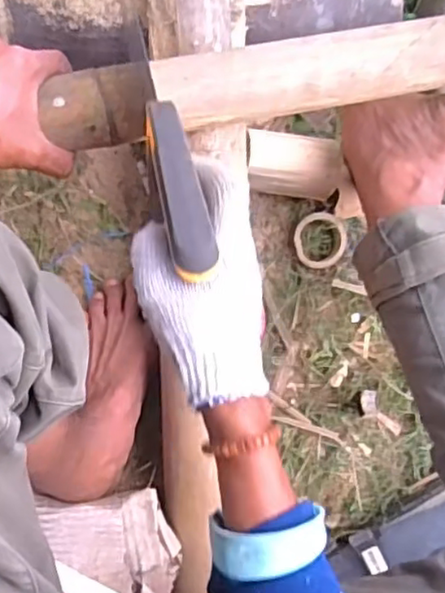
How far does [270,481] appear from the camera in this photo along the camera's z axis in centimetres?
38.6

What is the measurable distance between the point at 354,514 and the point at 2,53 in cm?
60.8

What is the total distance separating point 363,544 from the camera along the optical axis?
2.323 feet

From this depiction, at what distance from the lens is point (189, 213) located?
0.384 metres

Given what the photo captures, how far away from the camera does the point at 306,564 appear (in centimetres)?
37.5

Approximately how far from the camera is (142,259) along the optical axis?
40.2 cm

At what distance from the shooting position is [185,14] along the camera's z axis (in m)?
0.559

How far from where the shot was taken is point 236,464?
384 millimetres

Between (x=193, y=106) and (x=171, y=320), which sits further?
(x=193, y=106)

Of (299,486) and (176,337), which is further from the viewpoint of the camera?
(299,486)

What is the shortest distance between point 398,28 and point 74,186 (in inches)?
13.73

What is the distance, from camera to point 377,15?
681 mm

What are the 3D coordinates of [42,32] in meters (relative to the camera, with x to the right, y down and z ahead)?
(-0.170, -0.248, 0.611)

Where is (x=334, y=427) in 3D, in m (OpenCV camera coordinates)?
(0.132, 0.154, 0.759)

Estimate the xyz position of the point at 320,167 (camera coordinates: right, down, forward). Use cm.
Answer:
(10.3, -13.6, 69.6)

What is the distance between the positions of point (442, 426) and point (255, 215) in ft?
1.057

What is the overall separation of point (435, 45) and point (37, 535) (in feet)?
1.621

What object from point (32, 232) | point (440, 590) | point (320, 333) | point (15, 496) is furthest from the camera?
point (320, 333)

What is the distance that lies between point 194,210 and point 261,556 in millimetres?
206

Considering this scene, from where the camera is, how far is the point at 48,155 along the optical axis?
49.8 centimetres

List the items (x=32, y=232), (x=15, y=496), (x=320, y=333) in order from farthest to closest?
(x=320, y=333)
(x=32, y=232)
(x=15, y=496)

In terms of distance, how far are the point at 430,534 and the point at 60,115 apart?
599mm

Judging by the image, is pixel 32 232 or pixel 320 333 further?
pixel 320 333
